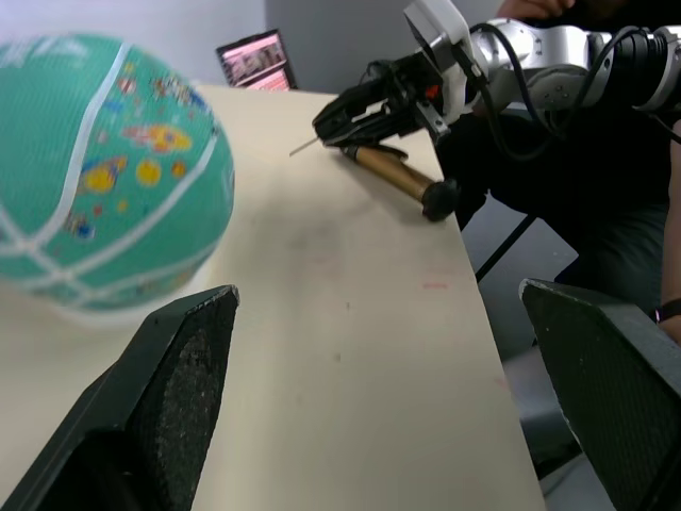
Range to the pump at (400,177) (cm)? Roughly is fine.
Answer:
That's 45 cm.
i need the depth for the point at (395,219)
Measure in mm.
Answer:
Around 416 mm.
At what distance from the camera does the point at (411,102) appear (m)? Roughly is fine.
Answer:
Somewhere near 0.32 m.
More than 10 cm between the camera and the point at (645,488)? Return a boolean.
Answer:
false
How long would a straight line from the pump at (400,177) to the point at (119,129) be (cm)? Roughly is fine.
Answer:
Approximately 29 cm.
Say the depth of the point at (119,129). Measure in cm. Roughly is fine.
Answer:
Roughly 21 cm from the viewpoint.
